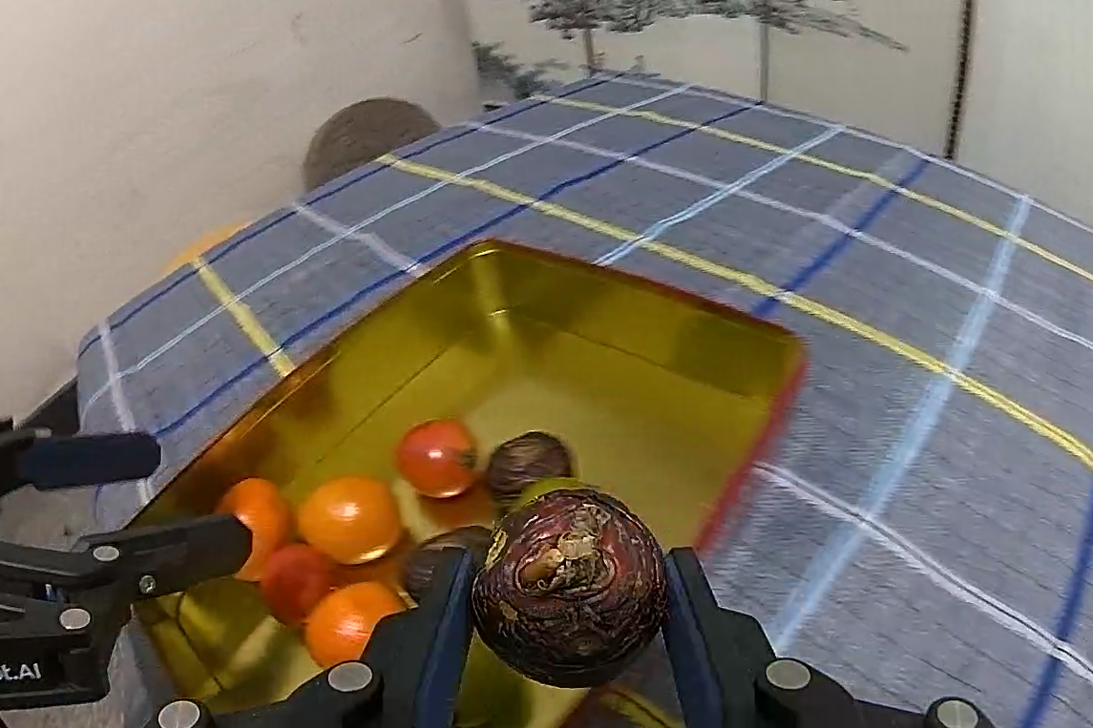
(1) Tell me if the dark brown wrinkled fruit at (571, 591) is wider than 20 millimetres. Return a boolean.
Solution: True
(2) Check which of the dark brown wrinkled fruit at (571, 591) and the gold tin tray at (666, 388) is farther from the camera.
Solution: gold tin tray
